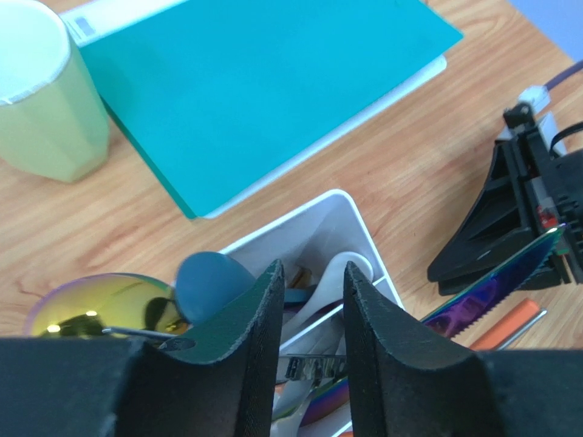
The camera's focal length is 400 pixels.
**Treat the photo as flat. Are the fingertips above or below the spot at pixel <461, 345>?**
Above.

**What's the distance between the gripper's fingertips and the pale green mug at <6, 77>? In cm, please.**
About 27 cm.

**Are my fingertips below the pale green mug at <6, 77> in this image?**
Yes.

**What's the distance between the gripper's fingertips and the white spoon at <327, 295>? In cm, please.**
About 6 cm.

